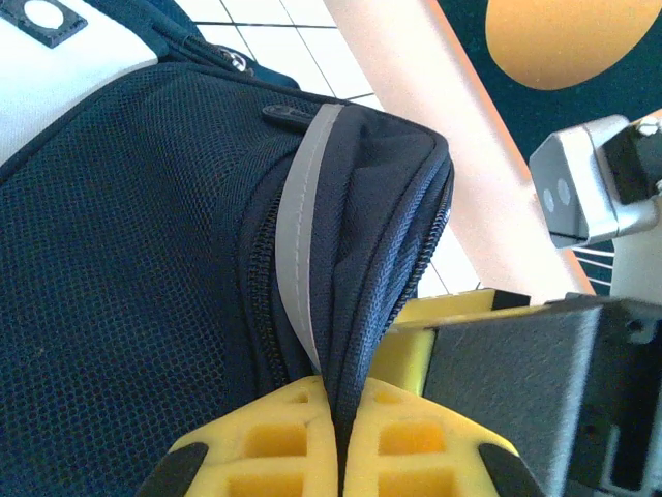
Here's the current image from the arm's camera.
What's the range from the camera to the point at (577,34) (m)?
0.473 metres
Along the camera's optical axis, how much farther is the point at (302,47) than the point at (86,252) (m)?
0.327 metres
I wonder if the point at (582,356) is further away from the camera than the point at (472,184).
no
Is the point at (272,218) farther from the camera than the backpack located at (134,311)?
no
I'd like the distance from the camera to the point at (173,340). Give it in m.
0.125 metres
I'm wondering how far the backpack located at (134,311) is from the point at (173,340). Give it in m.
0.018 metres
